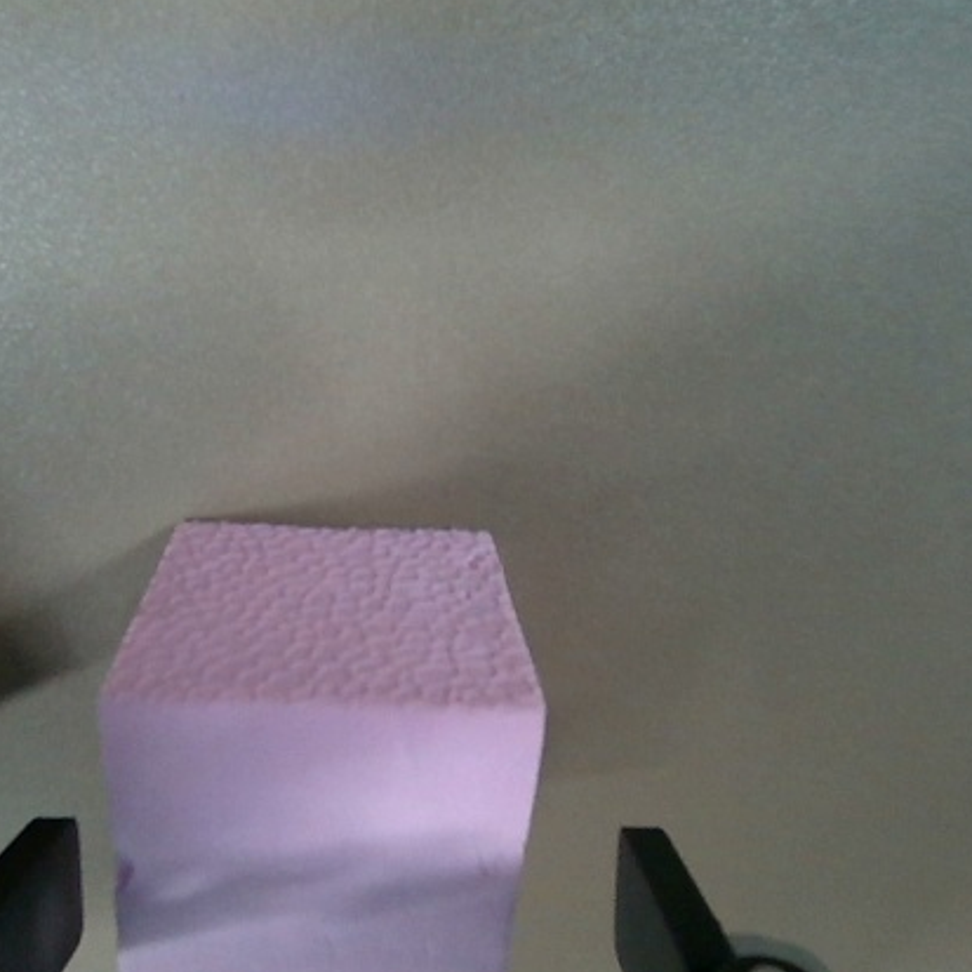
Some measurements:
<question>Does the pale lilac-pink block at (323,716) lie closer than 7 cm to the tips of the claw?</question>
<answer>Yes</answer>
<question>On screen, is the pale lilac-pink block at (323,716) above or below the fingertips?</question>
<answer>Above</answer>
